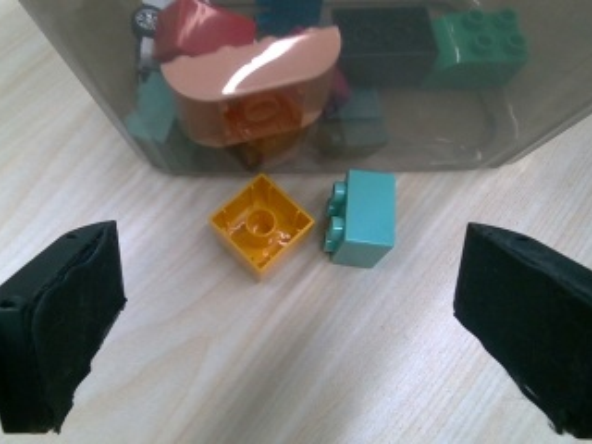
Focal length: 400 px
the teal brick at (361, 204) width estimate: 26 millimetres.
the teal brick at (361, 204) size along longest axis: 40 millimetres.
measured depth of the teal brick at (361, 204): 159 millimetres.
